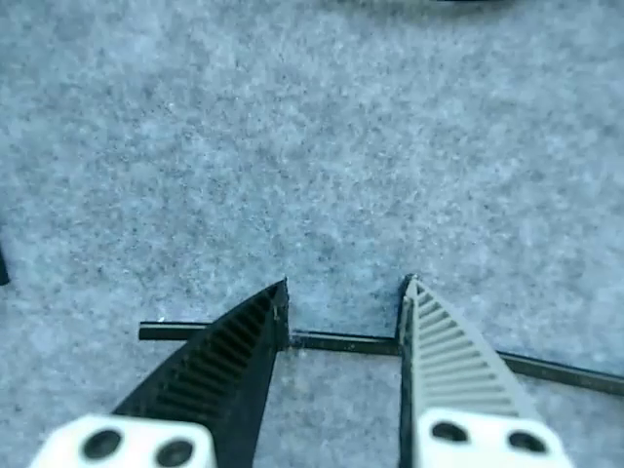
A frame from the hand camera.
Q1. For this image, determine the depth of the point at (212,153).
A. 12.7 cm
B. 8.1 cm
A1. A

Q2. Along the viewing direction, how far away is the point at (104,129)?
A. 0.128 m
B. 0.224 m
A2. A

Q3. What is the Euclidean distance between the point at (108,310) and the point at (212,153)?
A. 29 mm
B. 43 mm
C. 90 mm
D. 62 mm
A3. D

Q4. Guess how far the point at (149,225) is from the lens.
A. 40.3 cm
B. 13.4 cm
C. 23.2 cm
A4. B

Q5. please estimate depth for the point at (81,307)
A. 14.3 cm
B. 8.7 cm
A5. A

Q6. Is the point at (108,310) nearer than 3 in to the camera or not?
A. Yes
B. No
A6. B

